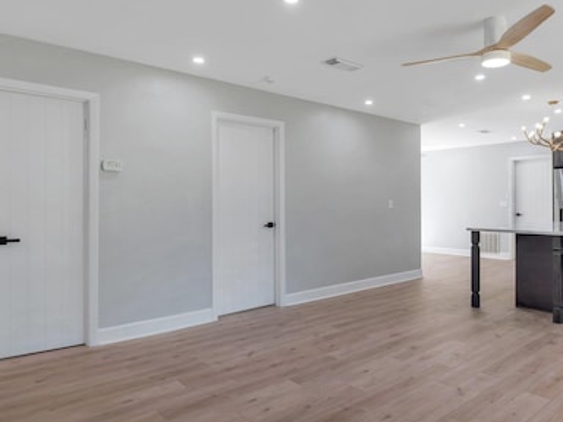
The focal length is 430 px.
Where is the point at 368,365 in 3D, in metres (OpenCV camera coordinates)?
(0.69, 1.19, 3.26)

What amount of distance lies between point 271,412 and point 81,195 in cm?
267

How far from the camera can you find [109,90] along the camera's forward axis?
13.8ft

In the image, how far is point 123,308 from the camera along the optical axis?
4292 millimetres

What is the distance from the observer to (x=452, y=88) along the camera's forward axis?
475cm

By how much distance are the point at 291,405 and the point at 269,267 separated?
107 inches

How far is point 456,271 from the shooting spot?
7.28 metres

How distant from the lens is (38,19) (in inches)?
136

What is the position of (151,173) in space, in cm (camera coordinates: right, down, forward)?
(-121, -36, 442)

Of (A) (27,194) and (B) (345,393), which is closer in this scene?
(B) (345,393)

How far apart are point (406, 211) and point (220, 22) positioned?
4.46 metres

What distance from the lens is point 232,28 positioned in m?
3.45

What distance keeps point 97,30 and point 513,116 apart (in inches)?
221

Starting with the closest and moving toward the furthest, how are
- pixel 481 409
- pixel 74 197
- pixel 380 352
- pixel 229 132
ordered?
pixel 481 409, pixel 380 352, pixel 74 197, pixel 229 132

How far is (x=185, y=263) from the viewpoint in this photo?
464 cm

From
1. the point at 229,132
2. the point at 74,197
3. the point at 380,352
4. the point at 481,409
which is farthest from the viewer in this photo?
the point at 229,132

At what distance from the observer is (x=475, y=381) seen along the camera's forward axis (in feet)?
9.27

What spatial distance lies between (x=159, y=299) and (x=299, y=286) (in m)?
1.75

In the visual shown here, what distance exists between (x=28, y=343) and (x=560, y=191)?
7790 mm

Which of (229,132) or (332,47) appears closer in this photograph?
(332,47)

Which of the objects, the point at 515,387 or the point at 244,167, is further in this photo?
the point at 244,167

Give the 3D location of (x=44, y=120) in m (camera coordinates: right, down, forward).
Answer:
(-1.97, -0.77, 4.05)

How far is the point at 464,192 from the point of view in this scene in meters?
9.54
